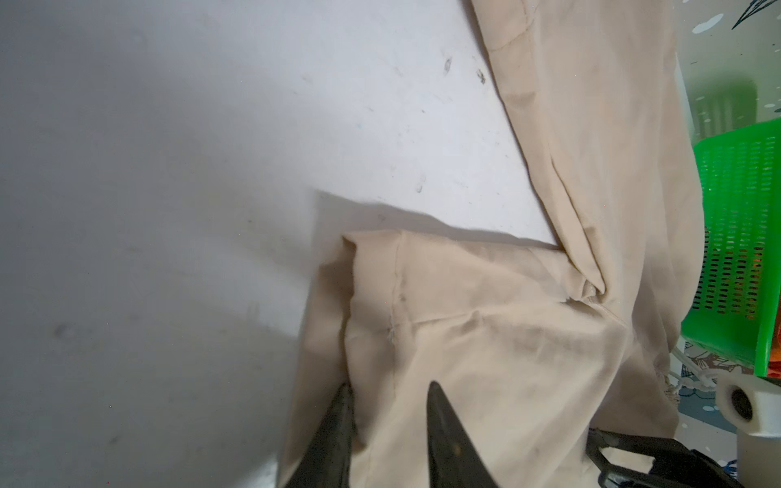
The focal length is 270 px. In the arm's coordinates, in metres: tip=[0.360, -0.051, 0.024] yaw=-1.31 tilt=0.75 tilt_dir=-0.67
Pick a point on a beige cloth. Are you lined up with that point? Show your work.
Beige cloth: pixel (541, 332)
Going straight down, the gripper lands at: (379, 390)
Gap right in the image ~ 0.108 m
Gap up in the image ~ -0.003 m
Image right, in the arm's axes = (cos(yaw), sin(yaw)) = (cos(-1.31), sin(-1.31)) = (0.258, -0.966)
Image up, in the arm's axes = (-sin(yaw), cos(yaw)) = (0.966, 0.258)
Move = gap right * image right + gap up * image up = 0.108 * (0.258, -0.966) + (-0.003) * (0.966, 0.258) = (0.025, -0.105) m
Goal = tip + move = (0.360, -0.051) + (0.025, -0.105) = (0.385, -0.156) m
Length of the move = sqrt(0.025**2 + (-0.105)**2) = 0.108 m
Lined up (within 0.02 m)? 0.108 >= 0.02, so no
